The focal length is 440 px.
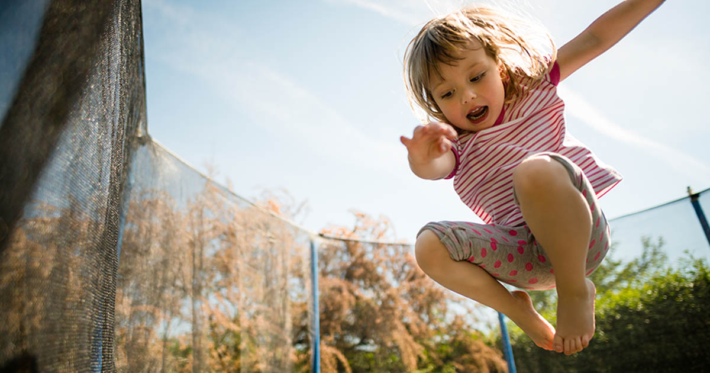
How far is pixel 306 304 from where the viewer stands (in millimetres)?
3529

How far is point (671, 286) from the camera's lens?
3035 mm

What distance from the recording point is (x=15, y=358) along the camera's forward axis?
1.71 ft

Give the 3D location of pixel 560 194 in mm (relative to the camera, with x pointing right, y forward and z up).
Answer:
(446, 951, -17)

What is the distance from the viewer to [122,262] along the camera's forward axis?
51.8 inches

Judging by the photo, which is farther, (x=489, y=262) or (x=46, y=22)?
(x=489, y=262)

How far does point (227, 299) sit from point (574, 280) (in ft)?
6.48

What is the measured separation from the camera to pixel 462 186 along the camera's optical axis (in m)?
1.36

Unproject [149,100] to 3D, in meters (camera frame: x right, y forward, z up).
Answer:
(-0.94, 2.01, 0.40)

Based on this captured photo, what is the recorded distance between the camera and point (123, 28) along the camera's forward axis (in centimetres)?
106

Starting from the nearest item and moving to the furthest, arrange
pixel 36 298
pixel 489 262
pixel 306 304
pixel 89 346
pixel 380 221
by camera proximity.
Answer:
pixel 36 298 < pixel 89 346 < pixel 489 262 < pixel 306 304 < pixel 380 221

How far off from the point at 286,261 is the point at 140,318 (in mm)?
1900

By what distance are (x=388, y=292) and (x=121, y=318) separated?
11.2 feet

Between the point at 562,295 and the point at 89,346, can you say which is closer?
the point at 89,346

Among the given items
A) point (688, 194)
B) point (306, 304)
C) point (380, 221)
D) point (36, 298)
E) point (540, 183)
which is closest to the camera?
point (36, 298)

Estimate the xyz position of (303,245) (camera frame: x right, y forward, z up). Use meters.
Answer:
(-0.42, 3.58, -0.48)

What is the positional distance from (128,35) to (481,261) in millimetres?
1101

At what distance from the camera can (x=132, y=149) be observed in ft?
4.50

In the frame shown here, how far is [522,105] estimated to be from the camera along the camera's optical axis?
130cm

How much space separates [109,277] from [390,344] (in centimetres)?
370

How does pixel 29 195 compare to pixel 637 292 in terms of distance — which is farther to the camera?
pixel 637 292

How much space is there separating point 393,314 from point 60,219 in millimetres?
3991

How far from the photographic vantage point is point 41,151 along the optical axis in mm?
626
